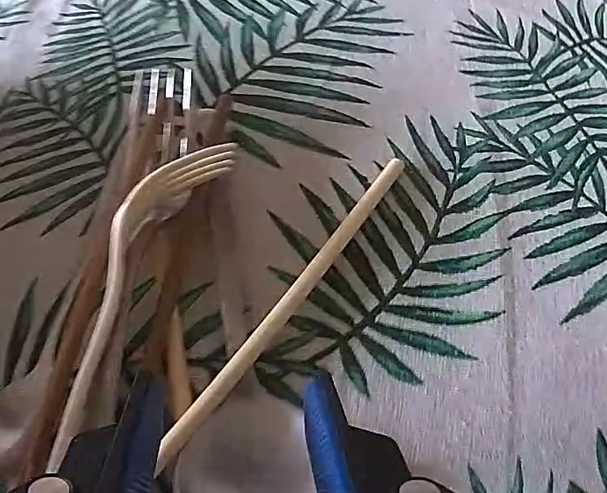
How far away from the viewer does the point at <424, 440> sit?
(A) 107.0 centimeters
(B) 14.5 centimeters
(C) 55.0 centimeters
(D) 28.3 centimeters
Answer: B
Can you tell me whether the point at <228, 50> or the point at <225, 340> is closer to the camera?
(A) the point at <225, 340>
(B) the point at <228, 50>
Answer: A
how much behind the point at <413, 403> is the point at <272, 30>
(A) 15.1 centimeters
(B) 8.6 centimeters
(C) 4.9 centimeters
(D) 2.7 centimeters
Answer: B
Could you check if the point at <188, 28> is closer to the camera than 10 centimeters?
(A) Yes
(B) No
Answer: B
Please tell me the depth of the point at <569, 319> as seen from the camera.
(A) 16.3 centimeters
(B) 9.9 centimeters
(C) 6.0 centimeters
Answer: A
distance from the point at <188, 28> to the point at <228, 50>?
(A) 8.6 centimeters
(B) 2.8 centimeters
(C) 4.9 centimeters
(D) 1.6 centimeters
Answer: B
